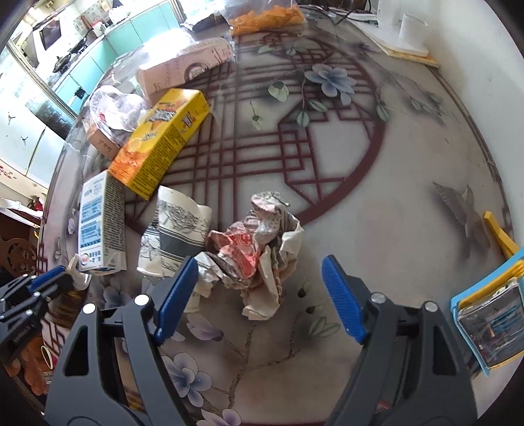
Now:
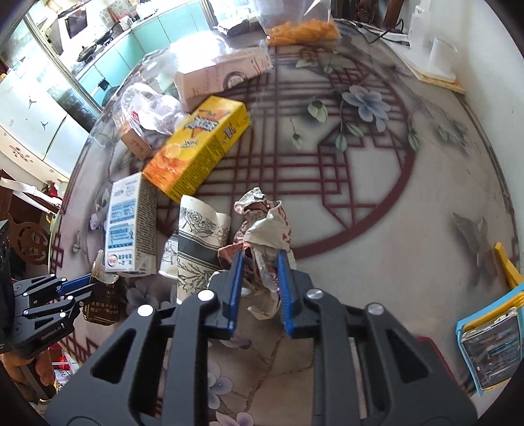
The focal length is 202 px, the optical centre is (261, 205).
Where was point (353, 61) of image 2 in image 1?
[317, 42]
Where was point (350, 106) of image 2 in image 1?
[313, 84]
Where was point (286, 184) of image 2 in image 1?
[246, 165]
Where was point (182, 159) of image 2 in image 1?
[142, 151]
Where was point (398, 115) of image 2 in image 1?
[364, 88]
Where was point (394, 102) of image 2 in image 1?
[360, 76]
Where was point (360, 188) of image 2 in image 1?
[325, 162]
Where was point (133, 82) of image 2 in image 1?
[102, 85]
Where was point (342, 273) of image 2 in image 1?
[312, 252]
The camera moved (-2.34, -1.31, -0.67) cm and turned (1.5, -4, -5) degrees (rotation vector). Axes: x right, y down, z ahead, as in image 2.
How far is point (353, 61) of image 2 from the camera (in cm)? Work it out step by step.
In image 1: (317, 42)
Lens distortion: too large to triangulate
Depth by eye ≈ 27.2 cm
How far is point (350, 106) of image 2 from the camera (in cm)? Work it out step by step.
In image 1: (313, 84)
Lens distortion: too large to triangulate
Depth by eye ≈ 22.9 cm
